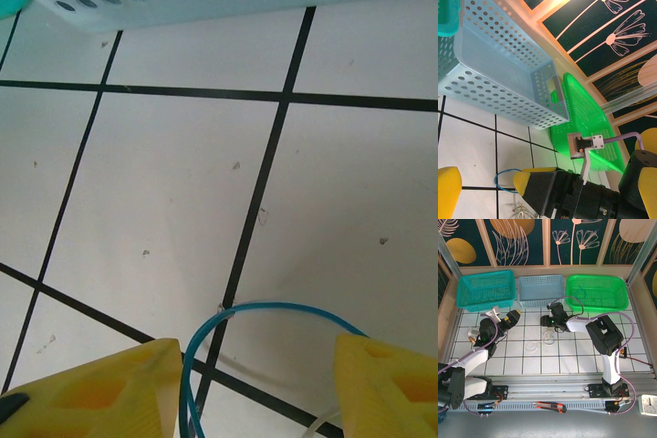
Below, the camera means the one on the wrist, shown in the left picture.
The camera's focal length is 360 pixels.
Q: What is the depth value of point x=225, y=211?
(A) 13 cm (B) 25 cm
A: A
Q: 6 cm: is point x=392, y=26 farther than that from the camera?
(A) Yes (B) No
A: A
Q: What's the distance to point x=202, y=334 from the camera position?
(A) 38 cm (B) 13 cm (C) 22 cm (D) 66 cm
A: B
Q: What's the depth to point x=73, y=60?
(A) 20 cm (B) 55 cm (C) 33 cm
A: A
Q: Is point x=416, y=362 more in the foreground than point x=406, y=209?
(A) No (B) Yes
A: B
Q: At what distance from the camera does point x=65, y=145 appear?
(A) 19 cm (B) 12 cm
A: A
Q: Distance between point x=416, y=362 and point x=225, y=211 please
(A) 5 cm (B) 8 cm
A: B
